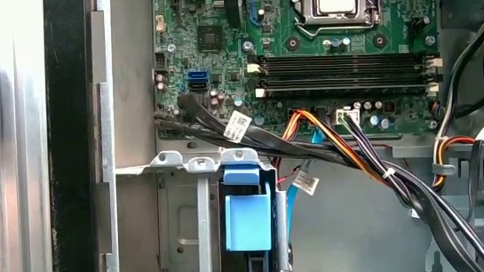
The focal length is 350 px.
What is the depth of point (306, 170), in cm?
26.6
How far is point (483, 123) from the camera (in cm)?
31.1
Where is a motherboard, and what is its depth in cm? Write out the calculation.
Location: (273, 28)
Edges: (154, 38), (436, 38)
Size in pixels = 436 − 154 = 282 px
True size ≈ 24.2 cm
Distance = focal length × true size ÷ size in pixels = 350 × 24.2 ÷ 282 = 30.0 cm
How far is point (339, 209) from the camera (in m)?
0.32
